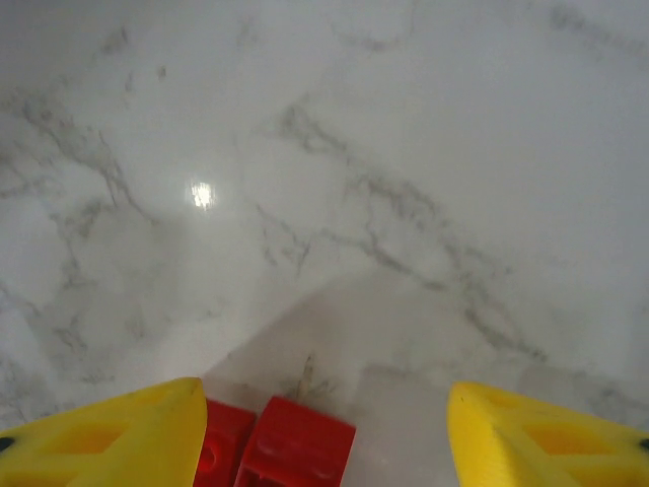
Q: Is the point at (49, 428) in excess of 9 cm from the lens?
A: no
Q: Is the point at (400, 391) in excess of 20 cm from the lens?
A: no
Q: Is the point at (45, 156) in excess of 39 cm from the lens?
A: no
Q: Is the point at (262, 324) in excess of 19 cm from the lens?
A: no
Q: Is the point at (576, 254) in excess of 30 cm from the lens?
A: no
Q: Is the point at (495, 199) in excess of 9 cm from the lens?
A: yes
